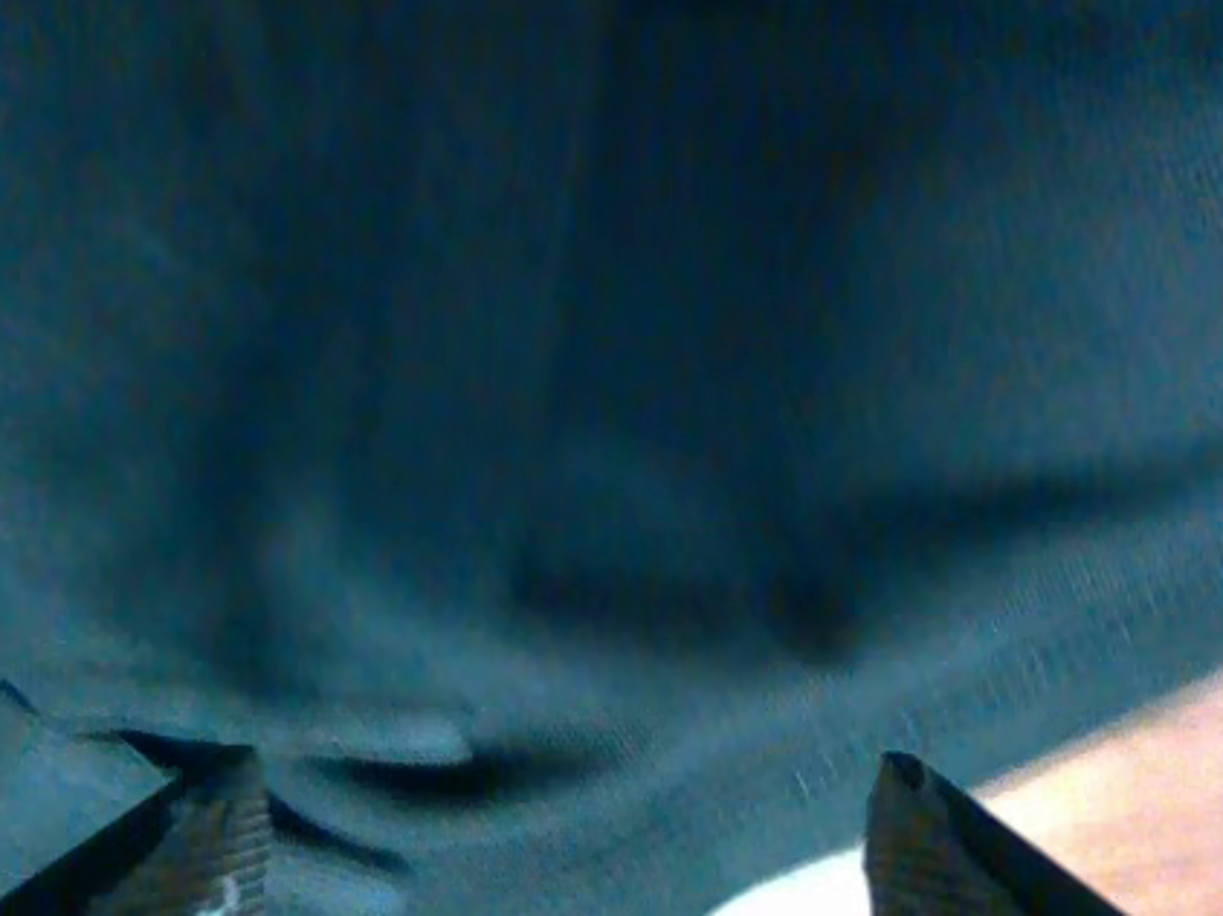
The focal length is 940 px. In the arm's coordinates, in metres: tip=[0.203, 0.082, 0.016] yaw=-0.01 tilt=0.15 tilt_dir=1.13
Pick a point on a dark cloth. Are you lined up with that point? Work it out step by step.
Dark cloth: at (572, 395)
Going straight down, the gripper lands at: (556, 708)
Gap right in the picture ≈ 0.003 m
Gap up in the picture ≈ 0.039 m
Picture right, in the arm's axes = (cos(yaw), sin(yaw)) = (cos(-0.01), sin(-0.01)) = (1.000, -0.010)
Picture up, in the arm's axes = (-sin(yaw), cos(yaw)) = (0.010, 1.000)
Move = gap right * picture right + gap up * picture up = 0.003 * (1.000, -0.010) + 0.039 * (0.010, 1.000) = (0.003, 0.039) m
Target = tip + move = (0.203, 0.082) + (0.003, 0.039) = (0.206, 0.121) m
Length of the move = sqrt(0.003^2 + 0.039^2) = 0.039 m
Lined up (within 0.02 m)? 0.039 >= 0.02, so no
